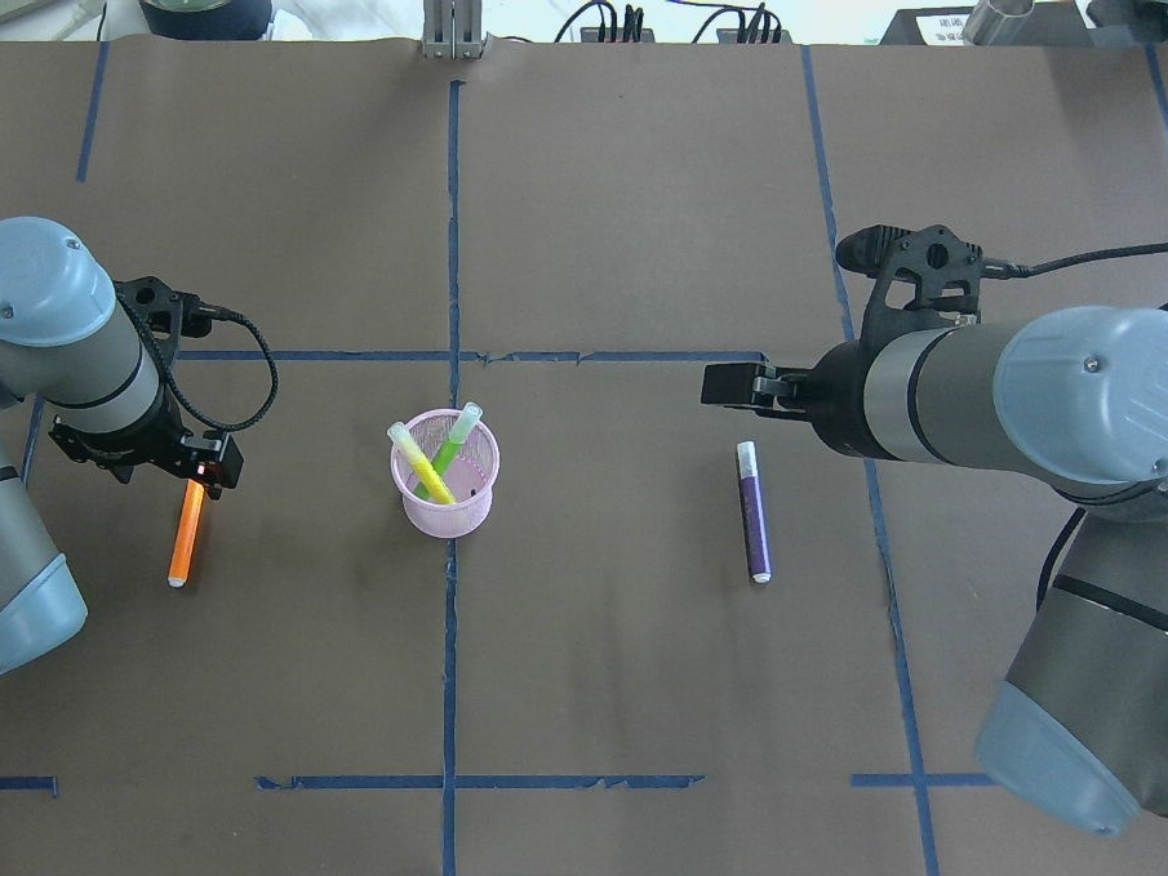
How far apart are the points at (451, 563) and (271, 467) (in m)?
0.194
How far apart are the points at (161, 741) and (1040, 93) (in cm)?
114.9
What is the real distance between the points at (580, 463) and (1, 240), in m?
0.521
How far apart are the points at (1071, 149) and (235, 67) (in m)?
0.935
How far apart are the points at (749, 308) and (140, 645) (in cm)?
66.9
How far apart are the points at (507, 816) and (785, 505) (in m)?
0.380
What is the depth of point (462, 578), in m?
0.819
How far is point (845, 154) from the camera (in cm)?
98.8
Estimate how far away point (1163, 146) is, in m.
0.995
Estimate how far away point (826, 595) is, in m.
0.818
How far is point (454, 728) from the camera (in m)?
0.772
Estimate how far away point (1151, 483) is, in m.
0.409
